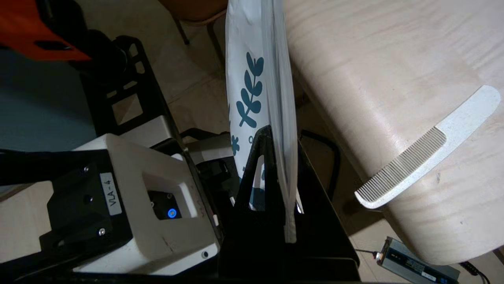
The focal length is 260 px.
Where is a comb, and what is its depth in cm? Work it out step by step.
Pixel: (429, 147)
Opposite edges: (420, 136), (440, 161)
Apparent size = sqrt((440 - 420)^2 + (161 - 136)^2) = 32 px
Real size ≈ 2.9 cm
Distance from the camera = focal length * real size / apparent size = 260 * 2.9 / 32 = 23.6 cm
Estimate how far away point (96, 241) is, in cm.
20.9
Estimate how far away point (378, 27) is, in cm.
27.9
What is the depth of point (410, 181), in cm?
23.4
